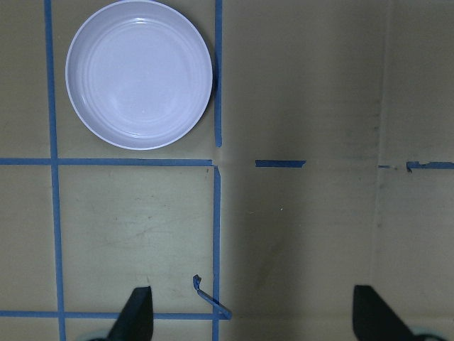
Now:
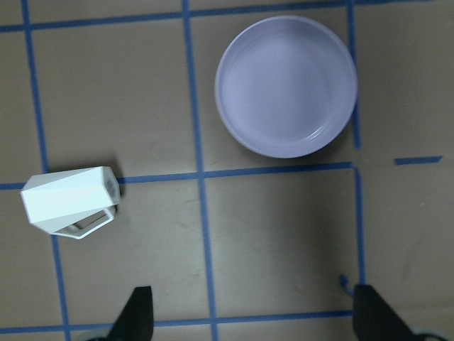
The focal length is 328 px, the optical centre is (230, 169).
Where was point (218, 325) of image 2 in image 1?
[65, 320]
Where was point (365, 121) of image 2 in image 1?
[227, 118]
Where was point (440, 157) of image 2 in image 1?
[303, 162]
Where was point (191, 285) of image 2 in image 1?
[39, 277]
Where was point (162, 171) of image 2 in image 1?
[13, 154]
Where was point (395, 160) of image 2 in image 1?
[256, 162]
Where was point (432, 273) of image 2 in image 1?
[291, 283]
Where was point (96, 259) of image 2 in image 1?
out of view
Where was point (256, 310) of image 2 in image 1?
[106, 307]
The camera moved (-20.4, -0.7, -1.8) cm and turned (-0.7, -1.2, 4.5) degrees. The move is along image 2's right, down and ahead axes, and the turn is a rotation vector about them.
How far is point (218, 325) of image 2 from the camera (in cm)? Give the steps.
In image 1: (65, 320)
Lens distortion: small
Without the rotation = (65, 320) rotated by (0.7, 1.2, -4.5) degrees = (86, 326)
Shift in x = 86 − 218 = -132 px
Pixels from centre = 86 − 230 = -144 px
Depth = (focal length × move right − pixels from centre × move ahead) / shift = (328 × (-20.4) − (-144) × (-1.8)) / (-132) = (-6691.2 − 259.2) / (-132) = -6950.4 / (-132) = 52.7 cm
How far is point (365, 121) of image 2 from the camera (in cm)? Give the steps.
In image 1: (227, 118)
Lens distortion: small
Without the rotation = (227, 118) rotated by (0.7, 1.2, -4.5) degrees = (230, 114)
Shift in x = 230 − 365 = -135 px
Pixels from centre = 230 − 230 = 0 px
Depth = (focal length × move right − pixels from centre × move ahead) / shift = (328 × (-20.4) − 0 × (-1.8)) / (-135) = (-6691.2 − 0) / (-135) = -6691.2 / (-135) = 49.6 cm
